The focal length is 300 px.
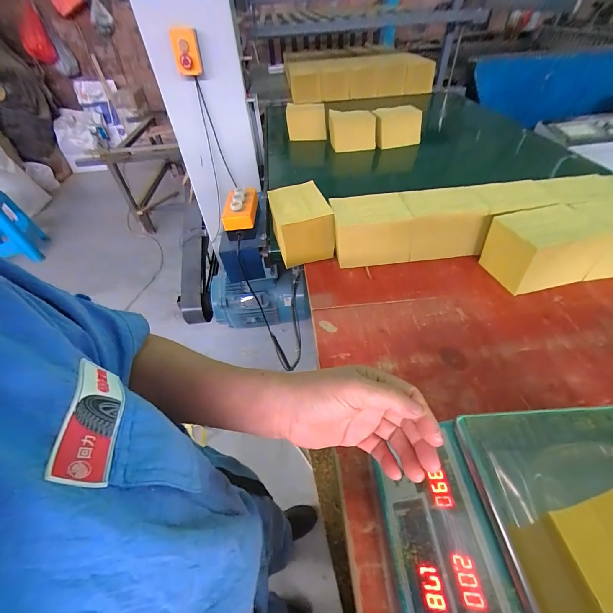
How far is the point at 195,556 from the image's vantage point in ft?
0.529

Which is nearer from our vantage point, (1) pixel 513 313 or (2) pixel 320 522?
(1) pixel 513 313

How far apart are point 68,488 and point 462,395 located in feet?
1.584

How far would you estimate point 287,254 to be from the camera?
697mm

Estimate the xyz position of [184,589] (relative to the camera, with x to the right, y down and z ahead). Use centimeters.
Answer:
(-6.3, 14.5, 15.5)

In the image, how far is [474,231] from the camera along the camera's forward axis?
643 millimetres

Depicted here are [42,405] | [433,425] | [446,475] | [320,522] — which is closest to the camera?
[42,405]

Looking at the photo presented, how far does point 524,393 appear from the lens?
18.10 inches

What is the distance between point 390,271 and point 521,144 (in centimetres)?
237.4

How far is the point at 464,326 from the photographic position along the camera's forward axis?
56.5cm

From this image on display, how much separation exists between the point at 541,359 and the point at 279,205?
619 millimetres

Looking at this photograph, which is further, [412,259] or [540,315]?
[412,259]

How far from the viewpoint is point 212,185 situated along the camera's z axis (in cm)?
125.9

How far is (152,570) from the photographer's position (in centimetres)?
14.4

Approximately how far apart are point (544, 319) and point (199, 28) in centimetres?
109.9

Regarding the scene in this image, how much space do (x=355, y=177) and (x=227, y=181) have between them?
588 mm

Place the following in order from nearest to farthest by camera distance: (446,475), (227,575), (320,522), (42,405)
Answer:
(42,405), (227,575), (446,475), (320,522)

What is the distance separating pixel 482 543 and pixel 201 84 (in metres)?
1.377

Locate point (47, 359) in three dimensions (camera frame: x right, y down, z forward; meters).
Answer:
(-0.142, 0.029, 0.165)

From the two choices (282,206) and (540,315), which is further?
(282,206)

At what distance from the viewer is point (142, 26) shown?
2.744 ft

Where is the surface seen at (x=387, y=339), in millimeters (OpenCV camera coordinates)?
(149, 61, 552)

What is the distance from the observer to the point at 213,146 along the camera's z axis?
1.117 meters
